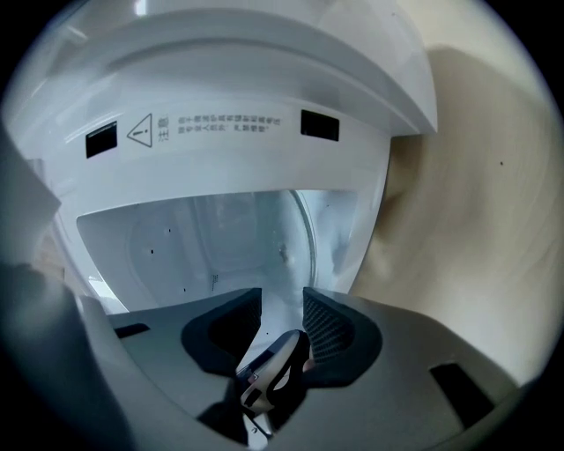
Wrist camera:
whether the surface at (329, 196) is farther from the viewer than the surface at (272, 277)
True or false?
False.

Tell me if the surface at (249, 240) is nearer to the camera than 20 centimetres. True or false?
False.

Which is nearer to the camera, would you say: the surface at (316, 230) or the surface at (317, 295)?
surface at (317, 295)

Say whether the surface at (322, 233) is located less than 31 centimetres from the camera that shot this. True or false?
True.

Estimate the distance from the camera to the surface at (343, 172). Report lengths in centimetres.
6.8

I want to know how far the surface at (317, 295) is from the surface at (343, 172). Report lengths in centimetres.
7.9

Quick check: how far is the surface at (329, 196) from the surface at (316, 230) in centimetres?
4.5

